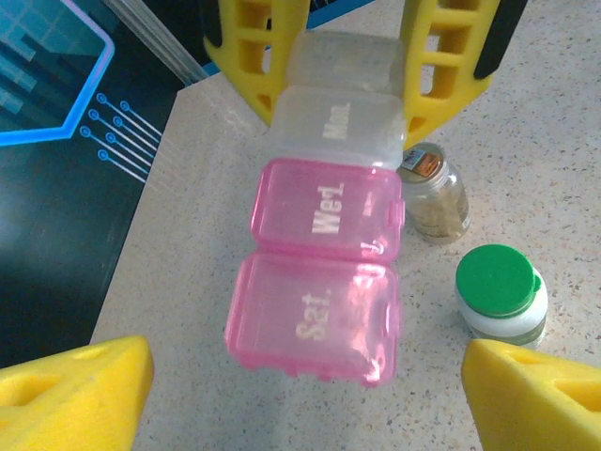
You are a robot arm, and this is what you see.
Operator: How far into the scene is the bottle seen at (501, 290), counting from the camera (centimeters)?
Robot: Approximately 19.4 centimeters.
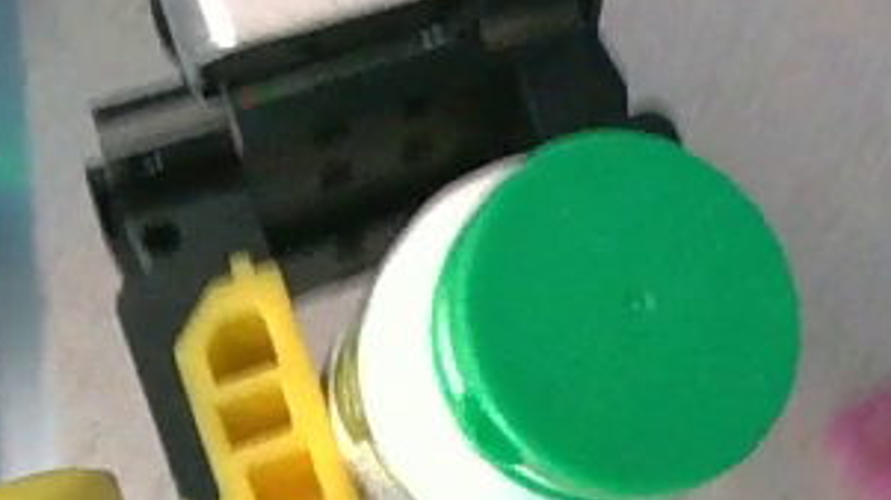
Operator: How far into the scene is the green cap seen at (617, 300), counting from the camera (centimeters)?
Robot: Approximately 12.3 centimeters.
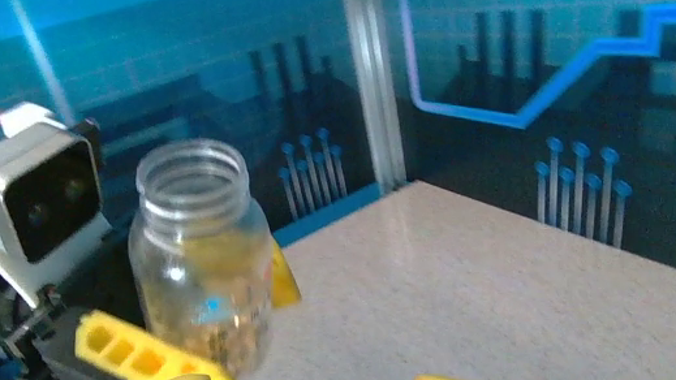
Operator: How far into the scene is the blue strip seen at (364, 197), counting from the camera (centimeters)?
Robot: Approximately 97.2 centimeters.
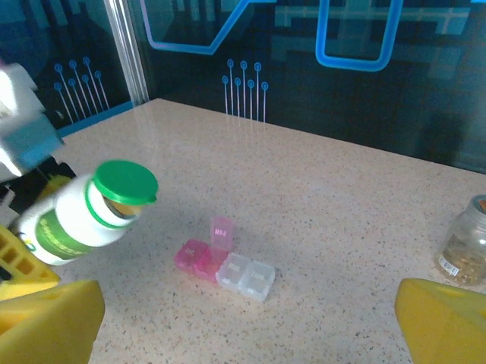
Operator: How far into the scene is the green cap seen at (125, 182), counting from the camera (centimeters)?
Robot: Approximately 18.5 centimeters.
